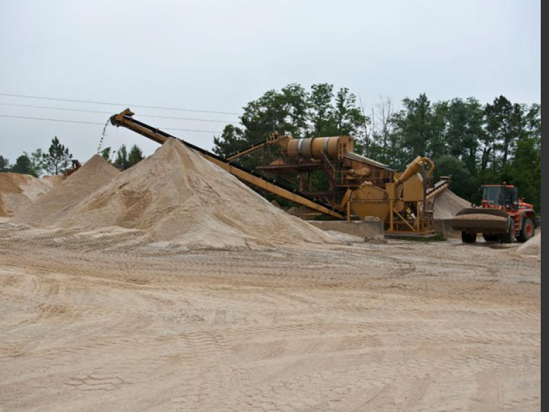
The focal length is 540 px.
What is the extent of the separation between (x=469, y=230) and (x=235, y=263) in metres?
11.2

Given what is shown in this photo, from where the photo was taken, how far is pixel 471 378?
4957 mm

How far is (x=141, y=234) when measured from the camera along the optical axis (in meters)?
15.9

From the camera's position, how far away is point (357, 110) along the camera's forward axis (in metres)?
51.3

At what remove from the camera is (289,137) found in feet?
90.8

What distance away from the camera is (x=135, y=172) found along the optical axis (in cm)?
2002

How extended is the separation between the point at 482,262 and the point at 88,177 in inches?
648

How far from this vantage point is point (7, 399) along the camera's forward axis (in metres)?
4.14

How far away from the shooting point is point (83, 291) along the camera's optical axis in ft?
28.6

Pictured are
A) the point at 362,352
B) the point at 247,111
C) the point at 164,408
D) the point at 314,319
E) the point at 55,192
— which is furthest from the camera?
the point at 247,111

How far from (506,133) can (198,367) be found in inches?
2070

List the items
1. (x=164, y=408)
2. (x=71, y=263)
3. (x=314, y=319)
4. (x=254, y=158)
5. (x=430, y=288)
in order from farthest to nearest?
1. (x=254, y=158)
2. (x=71, y=263)
3. (x=430, y=288)
4. (x=314, y=319)
5. (x=164, y=408)

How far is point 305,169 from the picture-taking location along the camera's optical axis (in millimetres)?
27199

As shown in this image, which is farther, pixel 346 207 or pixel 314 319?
pixel 346 207

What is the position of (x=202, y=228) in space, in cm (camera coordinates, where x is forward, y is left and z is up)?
(1591, 212, -65)

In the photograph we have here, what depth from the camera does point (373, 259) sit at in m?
14.2

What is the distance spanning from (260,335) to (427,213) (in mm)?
19201

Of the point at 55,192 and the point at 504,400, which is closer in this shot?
the point at 504,400

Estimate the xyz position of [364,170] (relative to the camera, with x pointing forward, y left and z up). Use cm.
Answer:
(2547, -422, 165)

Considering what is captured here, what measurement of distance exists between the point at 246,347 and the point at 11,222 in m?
17.7

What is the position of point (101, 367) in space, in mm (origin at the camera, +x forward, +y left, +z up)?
(4945, 1578, -1477)

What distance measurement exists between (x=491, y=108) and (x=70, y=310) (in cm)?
5166

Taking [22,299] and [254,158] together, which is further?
[254,158]
